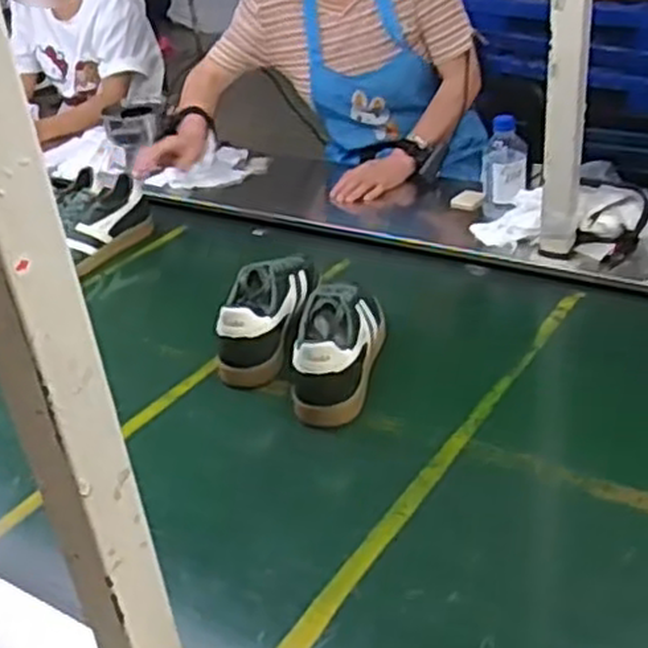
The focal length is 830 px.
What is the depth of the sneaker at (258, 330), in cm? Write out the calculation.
Edge pixels: (285, 256), (235, 387)
Physical size across the view ≈ 19.5 cm
Apparent size = sqrt((285 - 235)^2 + (387 - 256)^2) = 140 px
Depth = focal length * physical size / apparent size = 830 * 19.5 / 140 = 115.6 cm
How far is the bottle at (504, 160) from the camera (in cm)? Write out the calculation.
Edge pixels: (499, 114), (499, 216)
Physical size across the view ≈ 16.5 cm
Apparent size = 216 - 114 = 102 px
Depth = focal length * physical size / apparent size = 830 * 16.5 / 102 = 134.3 cm
